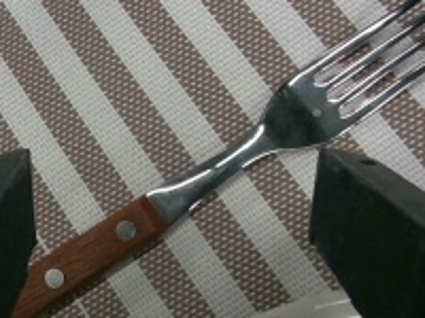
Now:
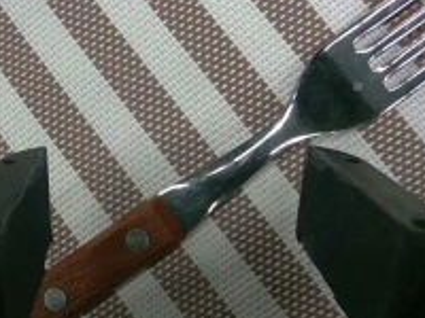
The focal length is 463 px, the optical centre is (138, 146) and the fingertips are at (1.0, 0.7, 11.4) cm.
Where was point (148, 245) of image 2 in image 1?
[135, 235]
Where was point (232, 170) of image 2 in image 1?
[209, 177]
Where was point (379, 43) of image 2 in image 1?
[335, 78]
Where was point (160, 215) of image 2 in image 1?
[146, 210]
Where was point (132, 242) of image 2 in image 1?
[122, 232]
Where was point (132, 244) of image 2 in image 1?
[122, 234]
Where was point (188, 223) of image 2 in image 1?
[169, 218]
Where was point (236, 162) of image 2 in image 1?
[213, 171]
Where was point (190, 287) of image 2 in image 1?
[170, 277]
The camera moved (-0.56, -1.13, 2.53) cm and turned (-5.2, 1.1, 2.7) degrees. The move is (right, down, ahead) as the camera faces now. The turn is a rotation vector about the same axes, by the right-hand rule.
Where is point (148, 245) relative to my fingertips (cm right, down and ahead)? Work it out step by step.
In image 1: (135, 235)
Lens distortion: small
With the camera's turn undone = (135, 235) rotated by (5.2, -1.1, -2.7) degrees = (129, 192)
Shift in y = 192 - 245 = -53 px
Pixels from centre = 192 - 146 = 46 px
Depth = (focal length · move down - pixels from centre · move ahead) / shift = (463 · (-1.13) - 46 · 2.53) / (-53) = (-523.19 - 116.38) / (-53) = -639.57 / (-53) = 12.1 cm
Right of the camera = (x - centre x) · depth / focal length = (148 - 138) · 12.1 / 463 = 0.3 cm
Down from the camera = (y - centre y) · depth / focal length = (245 - 146) · 12.1 / 463 = 2.6 cm
Offset = (right, down, depth) - fingertips = (0.3, 2.6, 12.1) - (1.0, 0.7, 11.4) = (-0.7, 1.9, 0.7) cm
If I closed now, would that point be between the fingertips? no
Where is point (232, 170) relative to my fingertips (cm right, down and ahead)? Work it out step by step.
In image 1: (209, 177)
Lens distortion: small
With the camera's turn undone = (209, 177) rotated by (5.2, -1.1, -2.7) degrees = (200, 132)
Shift in y = 132 - 170 = -38 px
Pixels from centre = 132 - 146 = -14 px
Depth = (focal length · move down - pixels from centre · move ahead) / shift = (463 · (-1.13) - (-14) · 2.53) / (-38) = (-523.19 - (-35.42)) / (-38) = -487.77 / (-38) = 12.8 cm
Right of the camera = (x - centre x) · depth / focal length = (232 - 138) · 12.8 / 463 = 2.6 cm
Down from the camera = (y - centre y) · depth / focal length = (170 - 146) · 12.8 / 463 = 0.7 cm
Offset = (right, down, depth) - fingertips = (2.6, 0.7, 12.8) - (1.0, 0.7, 11.4) = (1.6, 0.0, 1.4) cm
If I closed now, would that point be between the fingertips? maybe
